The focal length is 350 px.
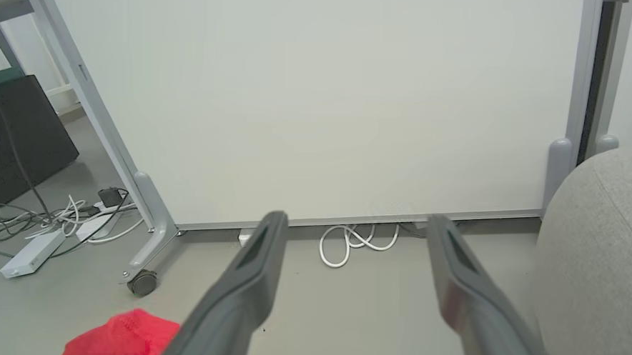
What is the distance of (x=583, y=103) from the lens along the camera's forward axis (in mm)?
582

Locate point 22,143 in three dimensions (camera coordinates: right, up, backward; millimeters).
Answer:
(-1457, 167, -1886)

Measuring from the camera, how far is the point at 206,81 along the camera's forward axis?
760 millimetres

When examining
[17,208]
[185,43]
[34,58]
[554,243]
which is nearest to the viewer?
[554,243]

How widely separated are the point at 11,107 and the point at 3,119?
0.228 m

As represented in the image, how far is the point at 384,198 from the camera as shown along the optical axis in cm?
78.7

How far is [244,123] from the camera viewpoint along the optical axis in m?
0.786

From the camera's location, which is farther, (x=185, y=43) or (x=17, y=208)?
(x=17, y=208)

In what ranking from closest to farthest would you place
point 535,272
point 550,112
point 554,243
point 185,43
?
point 554,243 < point 535,272 < point 550,112 < point 185,43

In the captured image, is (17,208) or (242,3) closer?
(242,3)

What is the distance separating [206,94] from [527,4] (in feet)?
2.041

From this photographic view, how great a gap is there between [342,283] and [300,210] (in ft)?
0.695

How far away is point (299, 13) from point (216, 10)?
0.157 m

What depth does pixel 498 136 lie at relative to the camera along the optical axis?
0.651 m

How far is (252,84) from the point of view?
73.6cm

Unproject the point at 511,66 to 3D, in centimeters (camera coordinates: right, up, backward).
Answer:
(34.1, 19.7, -58.7)

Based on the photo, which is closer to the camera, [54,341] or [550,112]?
[550,112]

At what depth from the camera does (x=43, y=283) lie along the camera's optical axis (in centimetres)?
104.8

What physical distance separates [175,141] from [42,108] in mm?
1665

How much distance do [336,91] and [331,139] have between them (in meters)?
0.102

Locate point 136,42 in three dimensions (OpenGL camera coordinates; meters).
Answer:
(-0.357, 0.269, -0.760)

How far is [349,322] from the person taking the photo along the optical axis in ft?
2.158

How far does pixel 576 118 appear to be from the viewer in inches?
23.50
